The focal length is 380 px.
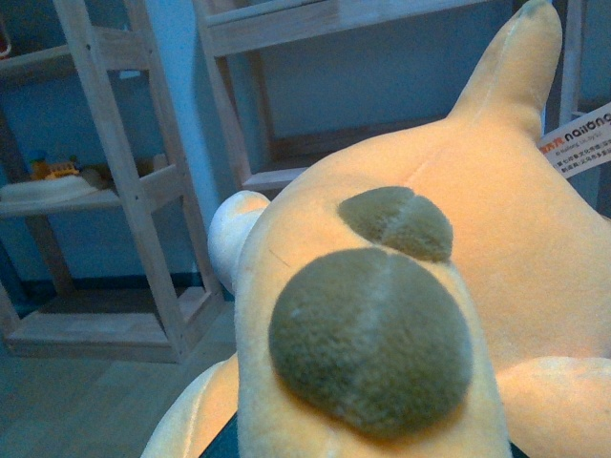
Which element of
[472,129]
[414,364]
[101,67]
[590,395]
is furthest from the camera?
[101,67]

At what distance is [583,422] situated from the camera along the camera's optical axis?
9.3cm

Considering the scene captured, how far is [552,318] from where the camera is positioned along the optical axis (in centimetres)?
10.9

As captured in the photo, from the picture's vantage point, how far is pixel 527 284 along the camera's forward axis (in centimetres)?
11.0

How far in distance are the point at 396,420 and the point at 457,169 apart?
95 millimetres

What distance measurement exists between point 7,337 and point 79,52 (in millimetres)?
889

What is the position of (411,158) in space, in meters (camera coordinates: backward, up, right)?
(-0.127, 0.025, 0.036)

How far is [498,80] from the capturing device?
147 millimetres

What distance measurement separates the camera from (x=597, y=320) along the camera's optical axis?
11.0 centimetres

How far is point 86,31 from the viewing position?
0.767 meters

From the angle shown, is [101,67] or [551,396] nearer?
[551,396]

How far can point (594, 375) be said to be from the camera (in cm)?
9.9

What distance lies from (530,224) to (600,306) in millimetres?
31

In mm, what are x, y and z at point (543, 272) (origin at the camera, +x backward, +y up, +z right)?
(-111, -12, 70)

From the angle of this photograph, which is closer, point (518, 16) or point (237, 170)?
point (518, 16)

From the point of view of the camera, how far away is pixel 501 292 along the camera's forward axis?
0.108m
